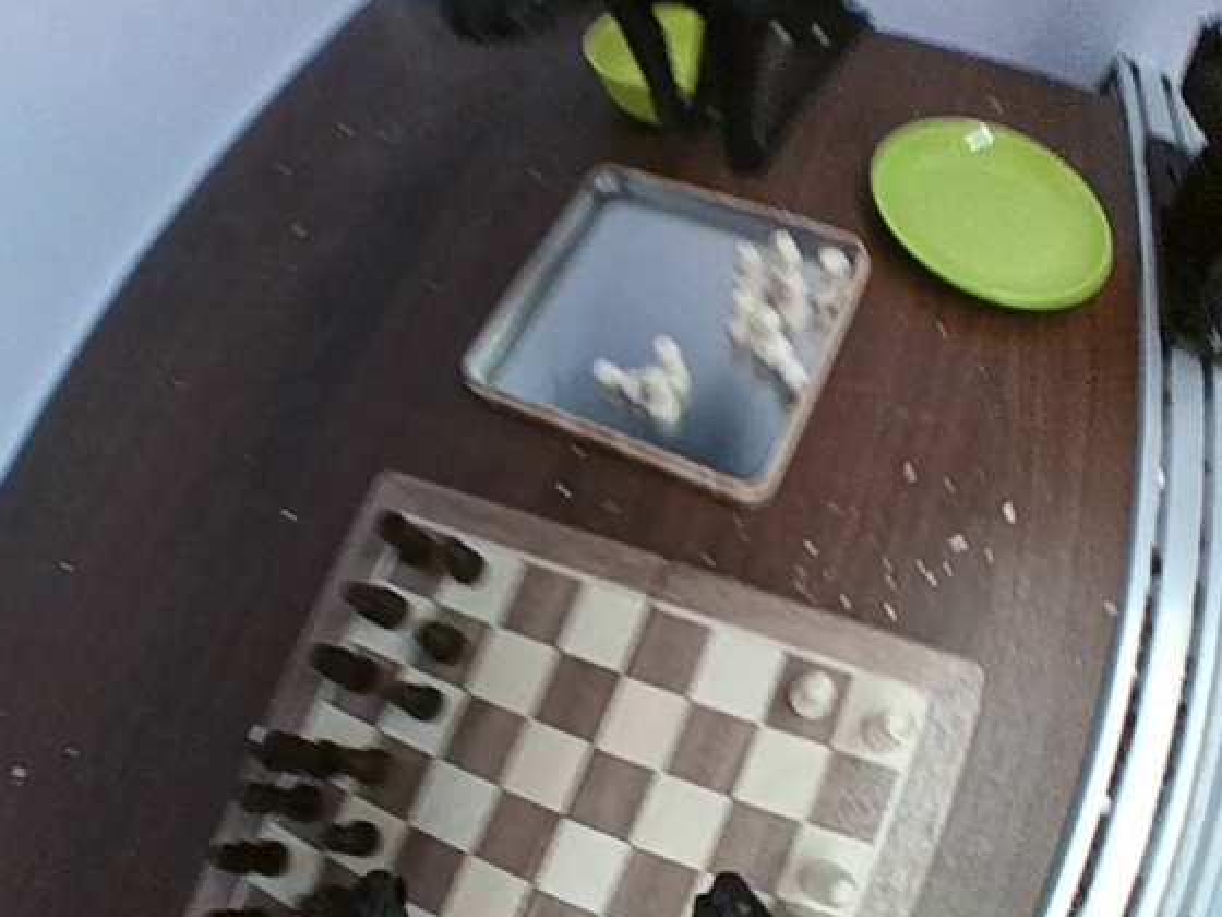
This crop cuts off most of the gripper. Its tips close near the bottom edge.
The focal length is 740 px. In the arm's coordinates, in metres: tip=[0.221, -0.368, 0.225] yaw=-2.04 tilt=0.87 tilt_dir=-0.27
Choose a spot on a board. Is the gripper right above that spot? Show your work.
Board: pixel (618, 752)
Spot straight below the gripper: (664, 863)
Gap right in the picture ≈ -0.017 m
Gap up in the picture ≈ 0.045 m
Picture right, in the arm's axes = (cos(yaw), sin(yaw)) = (cos(-2.04), sin(-2.04)) = (-0.452, -0.892)
Picture up, in the arm's axes = (-sin(yaw), cos(yaw)) = (0.892, -0.452)
Move = gap right · picture right + gap up · picture up = -0.017 · (-0.452, -0.892) + 0.045 · (0.892, -0.452) = (0.048, -0.005) m
New position = tip + move = (0.221, -0.368) + (0.048, -0.005) = (0.269, -0.373) m
Distance to move = √(0.048² + (-0.005)²) = 0.048 m
Lined up (within 0.02 m)? 0.048 ≥ 0.02, so no
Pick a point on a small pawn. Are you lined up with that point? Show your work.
Small pawn: pixel (420, 701)
Spot straight below the gripper: (664, 863)
Gap right in the picture ≈ -0.096 m
Gap up in the picture ≈ 0.066 m
Picture right, in the arm's axes = (cos(yaw), sin(yaw)) = (cos(-2.04), sin(-2.04)) = (-0.452, -0.892)
Picture up, in the arm's axes = (-sin(yaw), cos(yaw)) = (0.892, -0.452)
Move = gap right · picture right + gap up · picture up = -0.096 · (-0.452, -0.892) + 0.066 · (0.892, -0.452) = (0.102, 0.056) m
New position = tip + move = (0.221, -0.368) + (0.102, 0.056) = (0.323, -0.312) m
Distance to move = √(0.102² + 0.056²) = 0.116 m
Lined up (within 0.02 m)? 0.116 ≥ 0.02, so no
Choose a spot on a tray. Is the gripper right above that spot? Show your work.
Tray: pixel (633, 265)
Spot straight below the gripper: (664, 863)
Gap right in the picture ≈ -0.001 m
Gap up in the picture ≈ 0.309 m
Picture right, in the arm's axes = (cos(yaw), sin(yaw)) = (cos(-2.04), sin(-2.04)) = (-0.452, -0.892)
Picture up, in the arm's axes = (-sin(yaw), cos(yaw)) = (0.892, -0.452)
Move = gap right · picture right + gap up · picture up = -0.001 · (-0.452, -0.892) + 0.309 · (0.892, -0.452) = (0.276, -0.139) m
New position = tip + move = (0.221, -0.368) + (0.276, -0.139) = (0.497, -0.507) m
Distance to move = √(0.276² + (-0.139)²) = 0.309 m
Lined up (within 0.02 m)? 0.309 ≥ 0.02, so no
